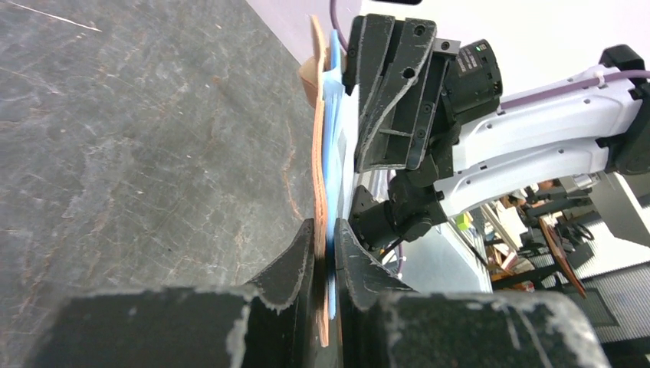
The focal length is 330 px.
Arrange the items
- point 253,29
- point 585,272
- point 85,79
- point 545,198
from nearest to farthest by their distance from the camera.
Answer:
point 85,79
point 253,29
point 545,198
point 585,272

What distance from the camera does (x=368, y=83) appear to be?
213 mm

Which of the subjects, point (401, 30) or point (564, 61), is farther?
point (564, 61)

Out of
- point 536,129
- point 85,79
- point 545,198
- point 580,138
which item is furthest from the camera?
point 545,198

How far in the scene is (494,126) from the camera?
13.66 inches

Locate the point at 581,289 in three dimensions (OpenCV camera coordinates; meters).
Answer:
(2.364, 0.984, 3.086)

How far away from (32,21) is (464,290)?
0.852m

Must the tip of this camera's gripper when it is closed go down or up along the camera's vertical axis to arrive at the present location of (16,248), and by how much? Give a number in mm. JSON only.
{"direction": "down", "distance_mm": 23}

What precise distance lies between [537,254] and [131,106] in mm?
4096

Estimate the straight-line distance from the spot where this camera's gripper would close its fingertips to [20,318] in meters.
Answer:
0.207

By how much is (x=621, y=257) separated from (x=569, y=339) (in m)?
4.556

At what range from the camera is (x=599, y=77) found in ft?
1.092

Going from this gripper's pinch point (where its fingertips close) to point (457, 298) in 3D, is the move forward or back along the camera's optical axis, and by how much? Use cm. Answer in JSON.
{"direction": "back", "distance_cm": 11.7}

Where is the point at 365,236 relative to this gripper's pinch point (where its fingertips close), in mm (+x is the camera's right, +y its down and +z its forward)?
(55, 61, 359)

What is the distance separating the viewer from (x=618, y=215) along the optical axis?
2.997 ft

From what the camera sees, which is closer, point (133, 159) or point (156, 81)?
point (133, 159)

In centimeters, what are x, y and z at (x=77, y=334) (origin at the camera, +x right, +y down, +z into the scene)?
(-2.4, 1.4, 3.1)

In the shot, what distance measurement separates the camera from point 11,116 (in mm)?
247

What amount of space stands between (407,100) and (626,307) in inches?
174.66

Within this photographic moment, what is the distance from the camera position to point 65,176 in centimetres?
25.6

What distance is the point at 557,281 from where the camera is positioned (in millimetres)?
3437

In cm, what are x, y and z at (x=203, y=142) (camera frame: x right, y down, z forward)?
(-14.6, -4.9, 38.0)

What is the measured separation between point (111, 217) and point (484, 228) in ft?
3.785

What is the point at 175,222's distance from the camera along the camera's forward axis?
30.9 centimetres

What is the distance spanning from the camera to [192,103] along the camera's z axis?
39.5 centimetres

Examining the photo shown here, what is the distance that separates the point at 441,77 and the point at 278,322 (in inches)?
9.53

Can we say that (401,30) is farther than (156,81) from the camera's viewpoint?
No
